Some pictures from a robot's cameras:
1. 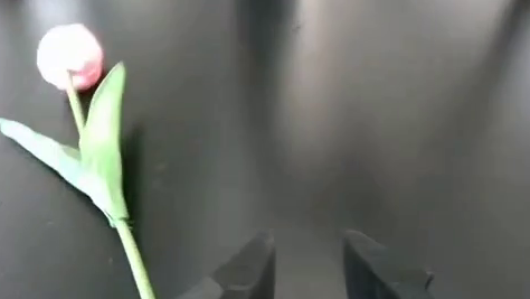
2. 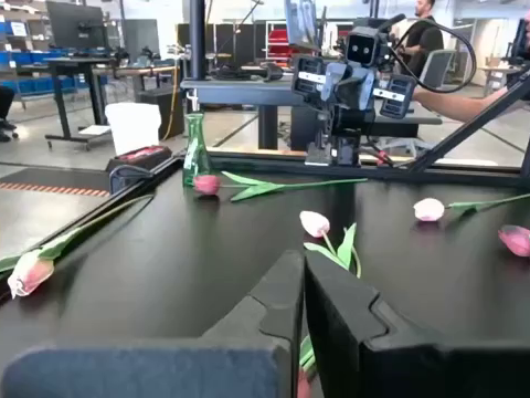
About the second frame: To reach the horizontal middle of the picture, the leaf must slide right.
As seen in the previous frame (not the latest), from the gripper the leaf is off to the left.
